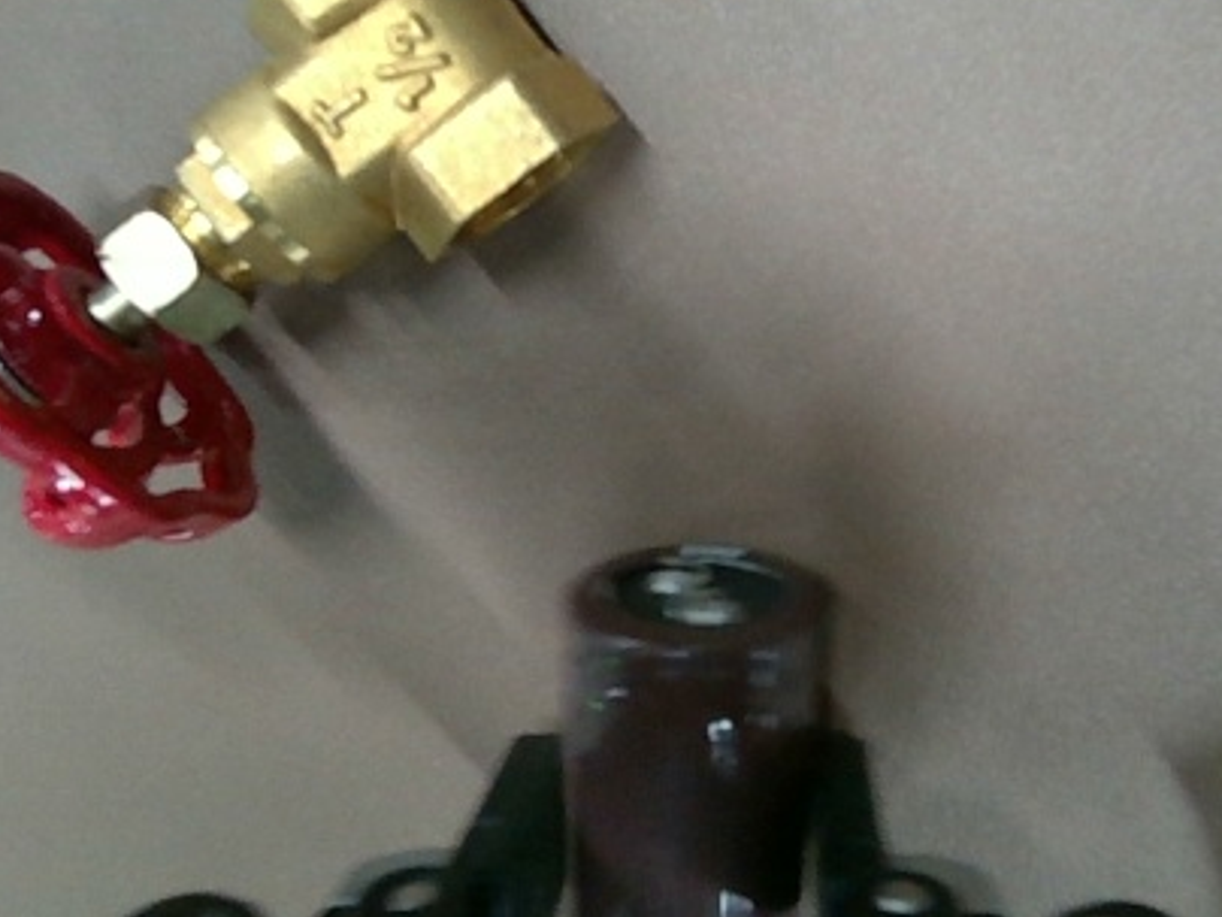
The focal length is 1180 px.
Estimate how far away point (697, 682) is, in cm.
13.1
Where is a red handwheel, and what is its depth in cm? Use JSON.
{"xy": [37, 382], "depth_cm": 12.0}
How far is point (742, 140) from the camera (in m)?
0.140
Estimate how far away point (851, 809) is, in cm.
14.0
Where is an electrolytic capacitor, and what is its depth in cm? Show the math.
Location: (691, 809)
Endpoints: (568, 816), (813, 822)
Size in the image = √((813 − 568)² + (822 − 816)²) = 245 px
Actual size ≈ 3.0 cm
Depth = focal length × actual size / size in the image = 1180 × 3.0 / 245 = 14.4 cm
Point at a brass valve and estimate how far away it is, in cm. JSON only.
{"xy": [400, 80], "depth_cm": 12.0}
